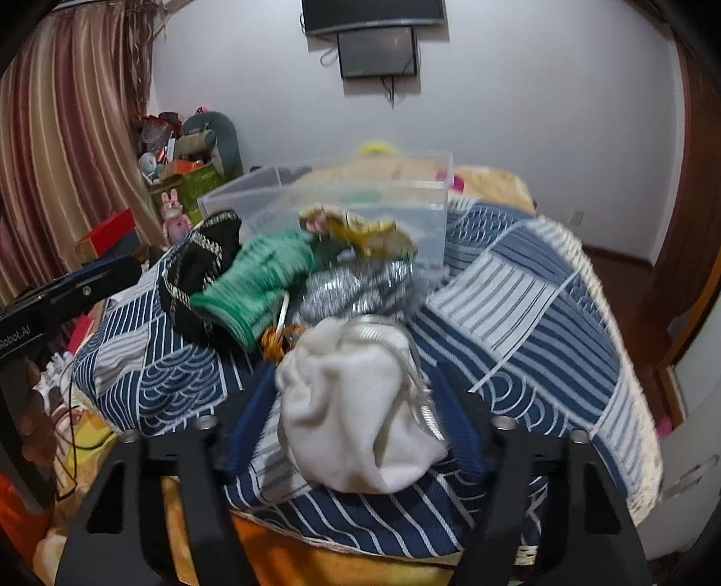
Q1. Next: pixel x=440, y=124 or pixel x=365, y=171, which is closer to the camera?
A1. pixel x=365, y=171

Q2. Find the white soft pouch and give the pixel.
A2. x=355, y=405

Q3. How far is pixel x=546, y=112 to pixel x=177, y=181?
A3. roughly 2094 mm

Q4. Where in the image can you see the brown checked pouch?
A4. not in view

